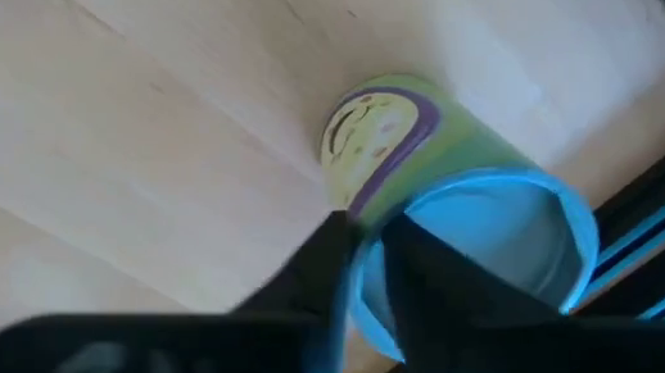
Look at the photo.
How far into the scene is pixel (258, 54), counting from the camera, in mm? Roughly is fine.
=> 150 mm
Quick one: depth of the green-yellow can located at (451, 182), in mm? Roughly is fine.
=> 101 mm
